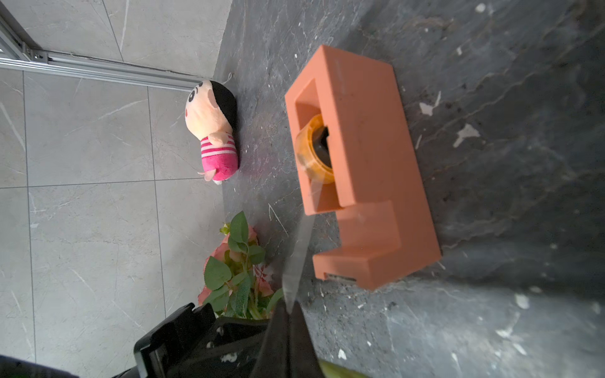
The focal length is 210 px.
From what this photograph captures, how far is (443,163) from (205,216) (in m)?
0.654

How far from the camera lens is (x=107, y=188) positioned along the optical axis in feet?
1.826

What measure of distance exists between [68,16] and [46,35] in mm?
95

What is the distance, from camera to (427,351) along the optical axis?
5.04 inches

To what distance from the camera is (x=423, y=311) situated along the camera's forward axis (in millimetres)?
128

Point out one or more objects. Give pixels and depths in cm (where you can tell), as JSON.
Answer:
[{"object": "clear strip", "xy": [298, 254]}, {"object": "tape", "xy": [314, 157], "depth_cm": 11.0}, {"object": "orange dispenser", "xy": [370, 163], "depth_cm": 10.4}]

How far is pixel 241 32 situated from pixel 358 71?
0.354m

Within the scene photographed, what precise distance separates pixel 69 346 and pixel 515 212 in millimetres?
823

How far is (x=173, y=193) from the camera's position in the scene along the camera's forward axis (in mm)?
625

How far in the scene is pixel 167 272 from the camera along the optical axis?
601mm

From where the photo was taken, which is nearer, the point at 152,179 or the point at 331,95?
the point at 331,95

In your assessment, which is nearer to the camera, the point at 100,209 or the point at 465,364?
the point at 465,364

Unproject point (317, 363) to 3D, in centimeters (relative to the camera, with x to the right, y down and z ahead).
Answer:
(0.7, 4.6, 6.1)

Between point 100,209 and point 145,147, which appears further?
point 145,147

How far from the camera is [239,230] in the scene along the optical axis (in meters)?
0.310

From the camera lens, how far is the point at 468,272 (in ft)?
0.351

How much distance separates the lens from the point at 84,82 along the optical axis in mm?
557

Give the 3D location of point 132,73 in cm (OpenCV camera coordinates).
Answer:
(-44.5, -30.3, 59.1)
